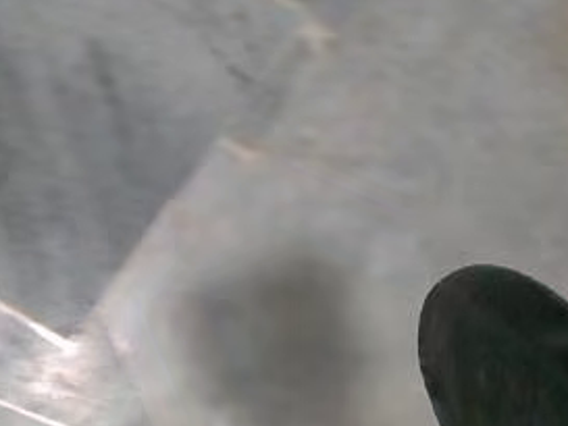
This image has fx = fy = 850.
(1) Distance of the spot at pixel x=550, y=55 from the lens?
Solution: 717mm.
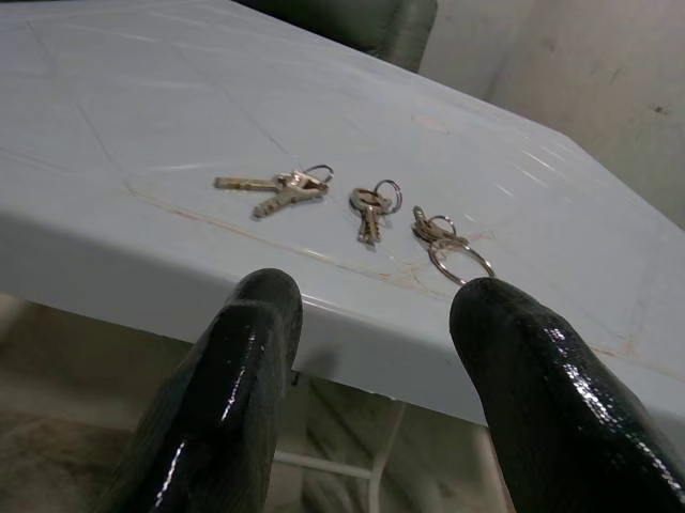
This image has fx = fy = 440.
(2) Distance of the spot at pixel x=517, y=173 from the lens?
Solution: 503mm.
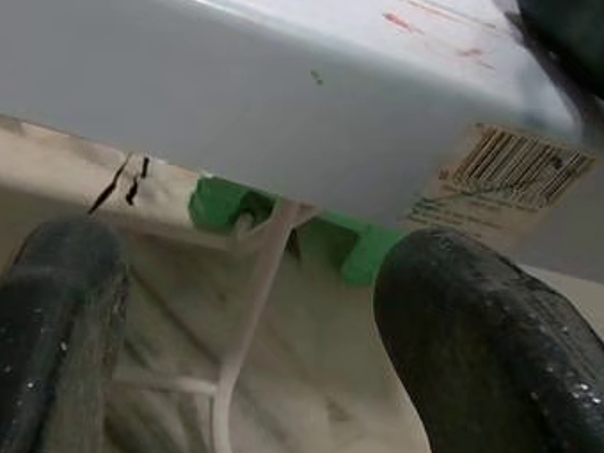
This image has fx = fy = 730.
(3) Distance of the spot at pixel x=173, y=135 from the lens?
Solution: 152mm.
